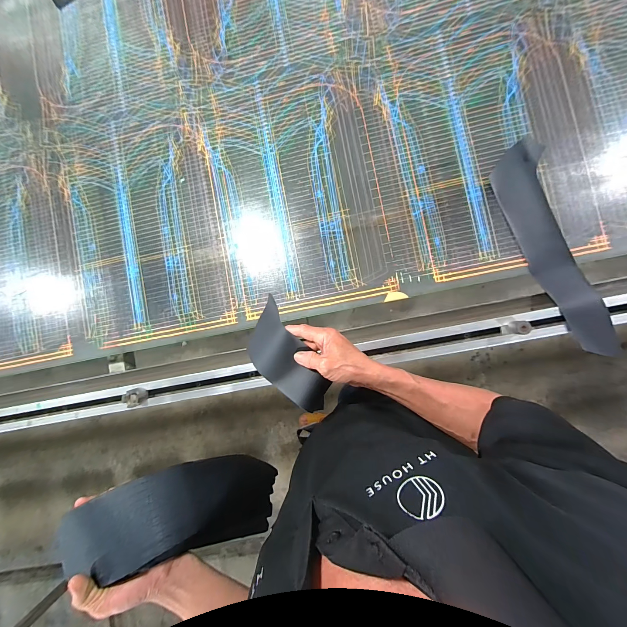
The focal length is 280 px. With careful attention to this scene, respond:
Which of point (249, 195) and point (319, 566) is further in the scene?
point (249, 195)

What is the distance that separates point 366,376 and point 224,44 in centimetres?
74.9

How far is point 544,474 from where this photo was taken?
0.189 m

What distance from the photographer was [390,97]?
561mm

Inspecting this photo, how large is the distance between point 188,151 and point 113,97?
0.216 meters

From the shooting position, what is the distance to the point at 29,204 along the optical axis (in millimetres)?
610

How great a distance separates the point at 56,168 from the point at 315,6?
2.154 feet

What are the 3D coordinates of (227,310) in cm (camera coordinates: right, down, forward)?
(-18.0, -0.6, 58.0)

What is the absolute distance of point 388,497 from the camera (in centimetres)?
22.2

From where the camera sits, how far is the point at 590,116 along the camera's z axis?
1.713ft

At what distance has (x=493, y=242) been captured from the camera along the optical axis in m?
0.533

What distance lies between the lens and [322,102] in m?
0.573

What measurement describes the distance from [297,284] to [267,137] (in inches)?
12.56

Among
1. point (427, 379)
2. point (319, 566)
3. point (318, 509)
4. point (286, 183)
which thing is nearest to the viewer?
point (319, 566)

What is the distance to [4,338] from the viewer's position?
0.640 metres

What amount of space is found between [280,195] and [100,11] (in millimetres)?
580

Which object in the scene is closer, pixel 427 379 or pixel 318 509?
pixel 318 509

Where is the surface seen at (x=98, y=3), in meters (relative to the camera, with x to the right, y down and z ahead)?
(-0.476, -0.686, 0.610)

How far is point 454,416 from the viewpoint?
35.8cm

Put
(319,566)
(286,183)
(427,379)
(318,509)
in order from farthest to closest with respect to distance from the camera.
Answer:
1. (286,183)
2. (427,379)
3. (318,509)
4. (319,566)

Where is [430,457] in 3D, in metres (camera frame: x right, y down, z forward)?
(0.103, 0.127, 0.243)

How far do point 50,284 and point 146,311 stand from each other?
23.0cm

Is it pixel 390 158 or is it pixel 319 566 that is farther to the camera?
pixel 390 158
